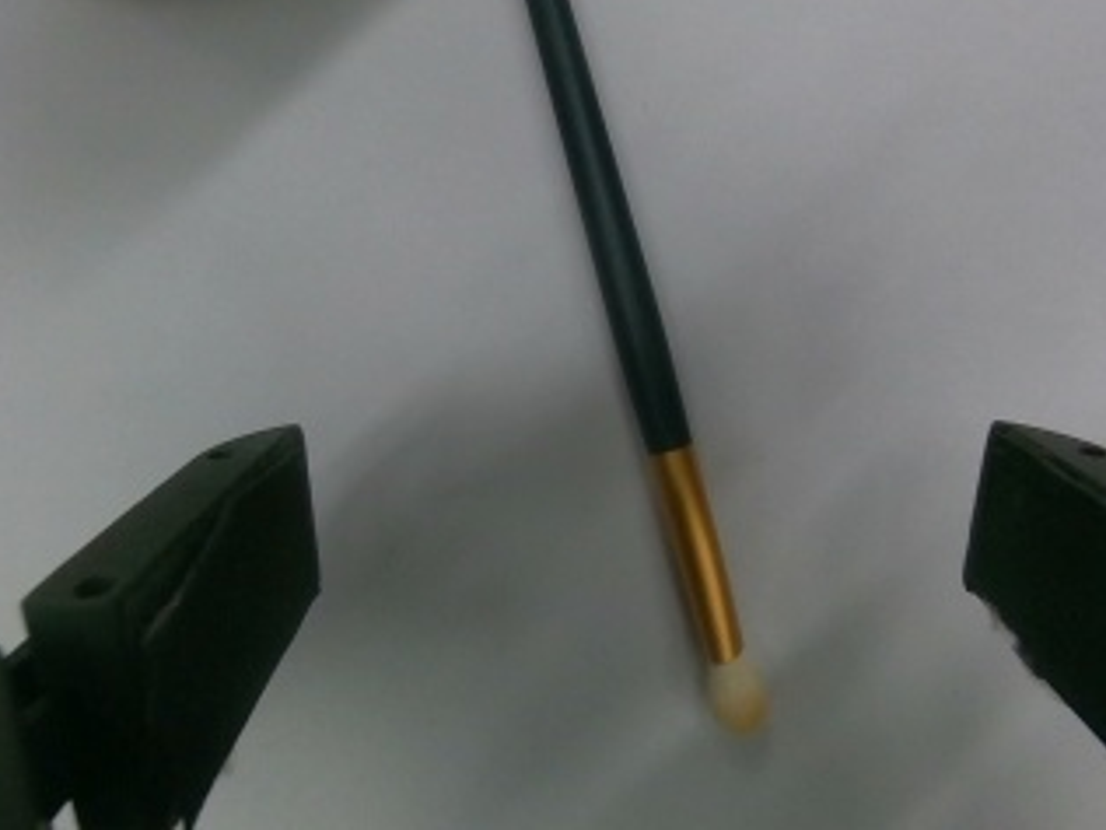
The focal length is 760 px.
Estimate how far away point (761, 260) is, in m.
0.122
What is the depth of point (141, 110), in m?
0.115
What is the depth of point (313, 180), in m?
0.117
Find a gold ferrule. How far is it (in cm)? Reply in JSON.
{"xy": [680, 478], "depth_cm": 11.9}
